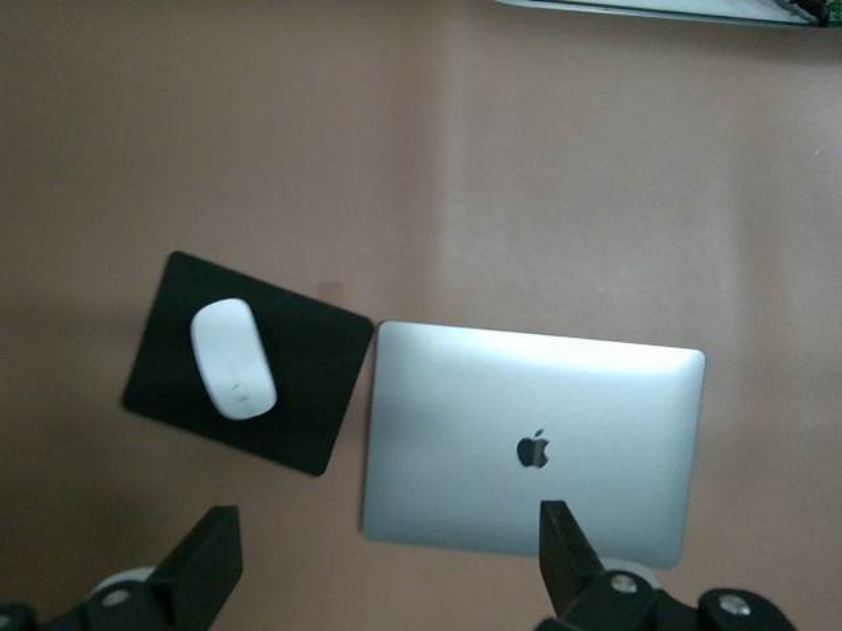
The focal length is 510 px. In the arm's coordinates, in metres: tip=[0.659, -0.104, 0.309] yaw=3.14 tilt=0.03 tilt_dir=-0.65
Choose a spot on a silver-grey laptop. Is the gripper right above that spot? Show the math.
Silver-grey laptop: at (495, 421)
Spot straight below the gripper: (422, 364)
Offset right in the picture ~ 0.067 m
Offset up in the picture ~ -0.055 m
Picture right, in the arm's axes = (cos(yaw), sin(yaw)) = (cos(3.14), sin(3.14)) = (-1.000, 0.002)
Picture up, in the arm's axes = (-sin(yaw), cos(yaw)) = (-0.002, -1.000)
Move = offset right * picture right + offset up * picture up = 0.067 * (-1.000, 0.002) + (-0.055) * (-0.002, -1.000) = (-0.067, 0.055) m
Target = tip + move = (0.659, -0.104) + (-0.067, 0.055) = (0.592, -0.049) m
Distance to move = sqrt((-0.067)**2 + 0.055**2) = 0.087 m
Lined up (within 0.02 m)? 0.087 >= 0.02, so no
